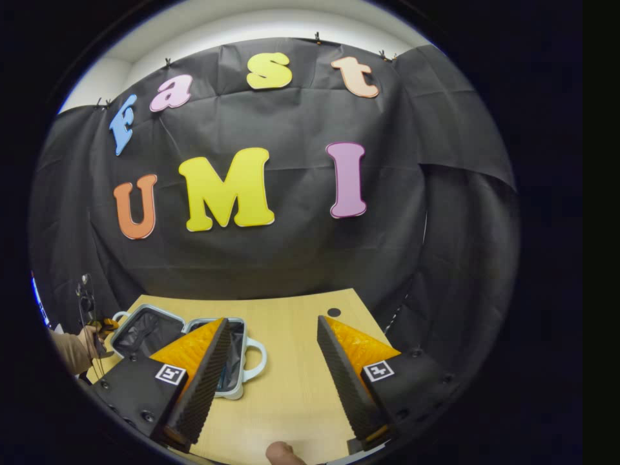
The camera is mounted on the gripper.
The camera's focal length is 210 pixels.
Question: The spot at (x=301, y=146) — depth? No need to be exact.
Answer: It's 731 millimeters away.

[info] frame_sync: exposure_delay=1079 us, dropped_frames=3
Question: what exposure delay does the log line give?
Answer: 1079 us

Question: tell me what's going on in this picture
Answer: a fisheye view past two black and orange gripper jaws shows a light wooden table with an open case on it, in front of a black cloth backdrop with colourful letters spelling "fast umi".

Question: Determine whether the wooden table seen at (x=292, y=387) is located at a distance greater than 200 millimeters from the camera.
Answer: yes

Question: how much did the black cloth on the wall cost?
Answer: i can't tell its price from a photo.

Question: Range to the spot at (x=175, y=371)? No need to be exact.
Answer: The depth is 57 millimeters.

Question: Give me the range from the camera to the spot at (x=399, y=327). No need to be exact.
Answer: I'd say 1137 millimeters.

